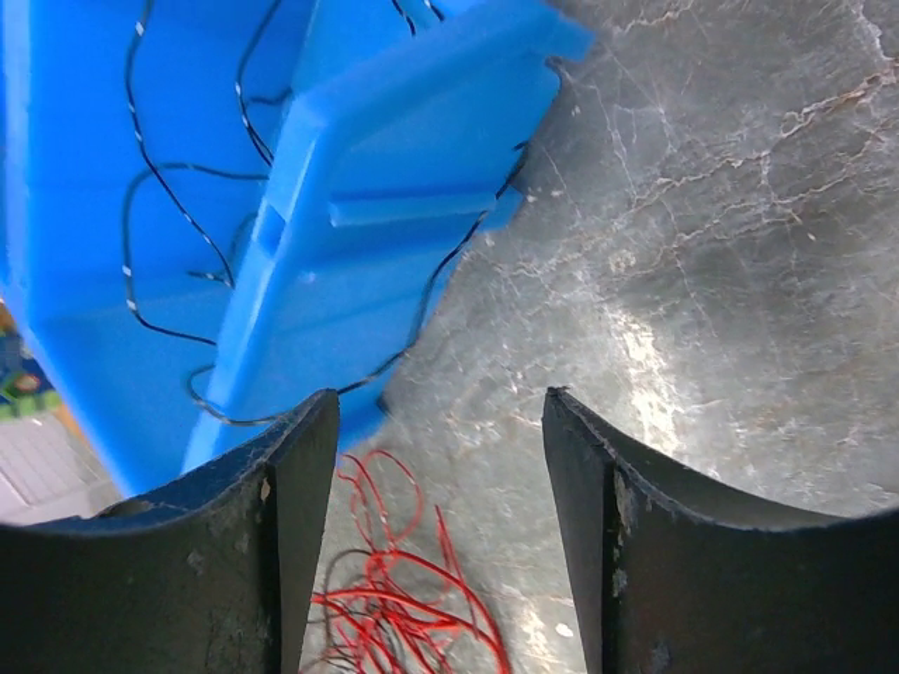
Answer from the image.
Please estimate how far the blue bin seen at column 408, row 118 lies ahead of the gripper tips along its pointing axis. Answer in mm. Roughly 42mm.
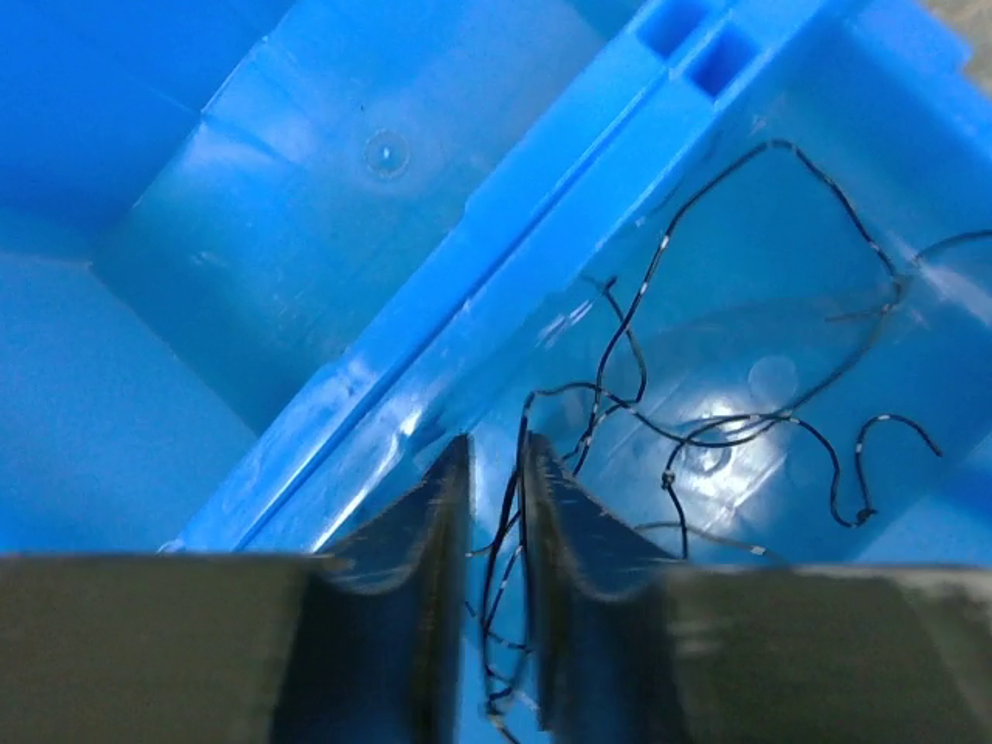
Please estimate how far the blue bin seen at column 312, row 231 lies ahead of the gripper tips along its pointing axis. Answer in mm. Roughly 100mm.
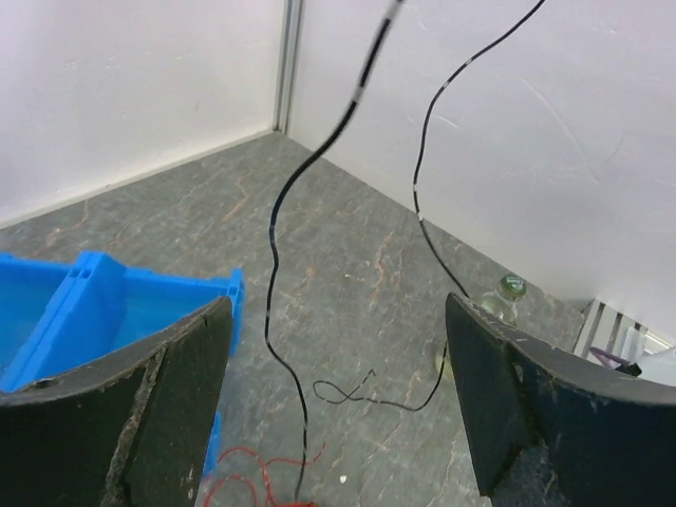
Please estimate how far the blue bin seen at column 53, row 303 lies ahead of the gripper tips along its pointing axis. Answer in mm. Roughly 124mm.
